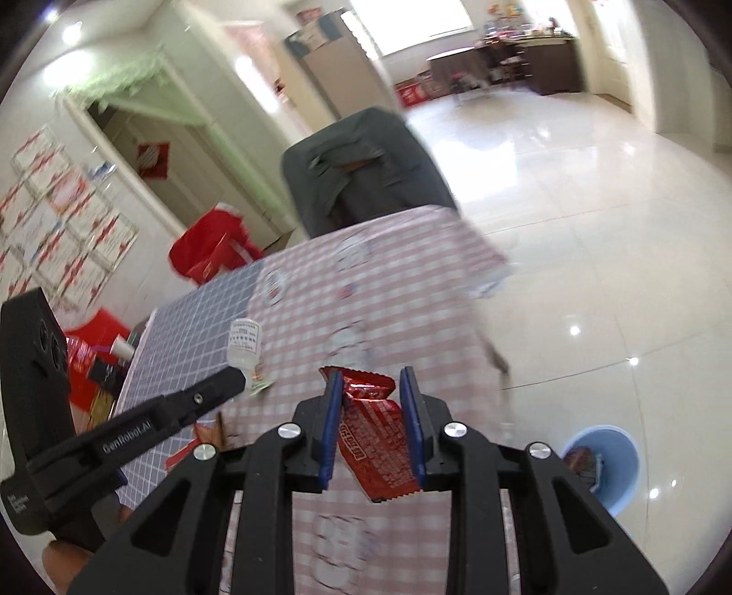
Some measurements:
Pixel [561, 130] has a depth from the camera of 1529 millimeters.
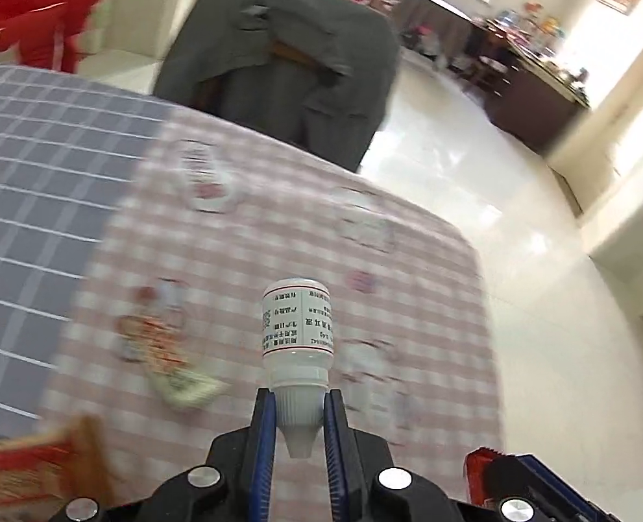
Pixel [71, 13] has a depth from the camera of 571 millimeters.
